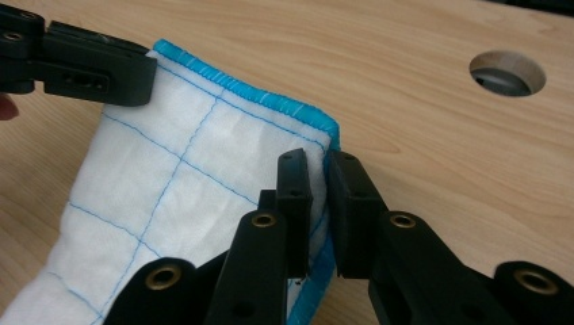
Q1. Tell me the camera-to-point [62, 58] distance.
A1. About 110 mm

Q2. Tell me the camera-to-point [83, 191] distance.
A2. About 133 mm

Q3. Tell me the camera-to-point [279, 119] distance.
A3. About 106 mm

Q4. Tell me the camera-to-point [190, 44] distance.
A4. About 277 mm

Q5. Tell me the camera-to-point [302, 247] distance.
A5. About 77 mm

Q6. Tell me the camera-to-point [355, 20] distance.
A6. About 268 mm

